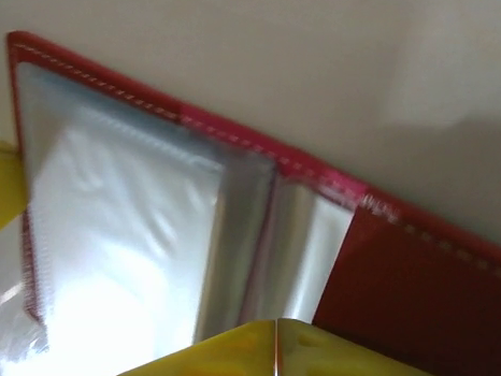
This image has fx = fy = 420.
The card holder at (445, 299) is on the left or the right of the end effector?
It's right for the card holder at (445, 299).
